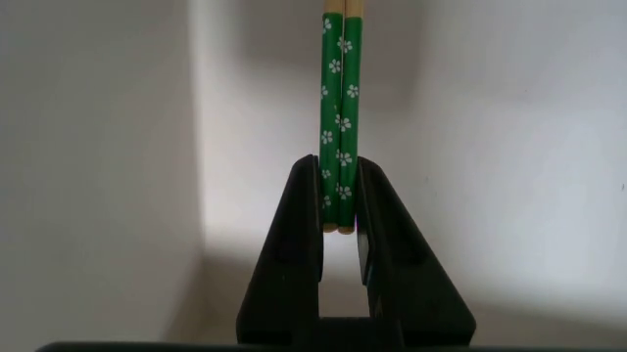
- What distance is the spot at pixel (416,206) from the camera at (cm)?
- 19.7 centimeters
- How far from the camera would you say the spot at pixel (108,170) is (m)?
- 0.127 meters
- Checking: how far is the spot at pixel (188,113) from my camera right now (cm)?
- 18.3 centimeters
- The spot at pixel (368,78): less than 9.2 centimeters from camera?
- No
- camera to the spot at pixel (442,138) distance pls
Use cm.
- 17.8 centimeters
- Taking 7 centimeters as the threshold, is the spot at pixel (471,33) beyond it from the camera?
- Yes
